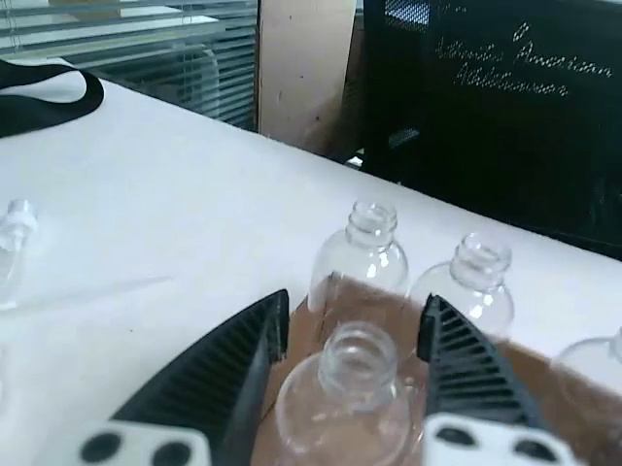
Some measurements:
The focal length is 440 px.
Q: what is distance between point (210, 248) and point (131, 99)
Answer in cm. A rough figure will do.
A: 32 cm
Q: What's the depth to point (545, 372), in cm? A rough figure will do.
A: 20 cm
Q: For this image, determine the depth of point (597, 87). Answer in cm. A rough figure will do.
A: 43 cm
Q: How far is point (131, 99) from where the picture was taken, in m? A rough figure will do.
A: 0.56 m
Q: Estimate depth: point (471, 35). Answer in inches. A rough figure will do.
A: 18 in
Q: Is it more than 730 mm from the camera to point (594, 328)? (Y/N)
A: N
